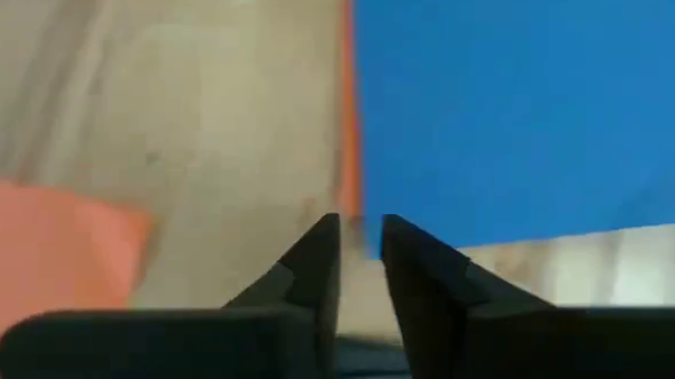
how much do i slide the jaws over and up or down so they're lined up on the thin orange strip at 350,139 1 millimeter to the left / 15 millimeters up.
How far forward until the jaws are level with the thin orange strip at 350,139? ~55 millimeters.
